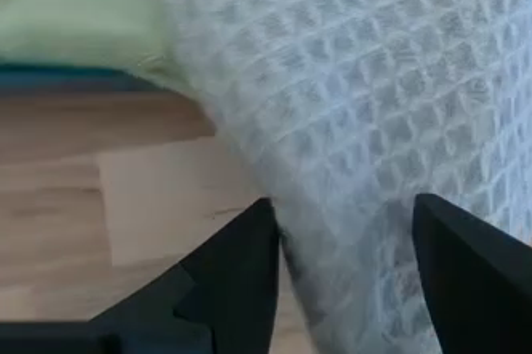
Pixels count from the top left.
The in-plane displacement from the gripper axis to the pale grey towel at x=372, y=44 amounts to 0.006 m right and 0.034 m up.
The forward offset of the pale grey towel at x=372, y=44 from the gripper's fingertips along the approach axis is 0.014 m.
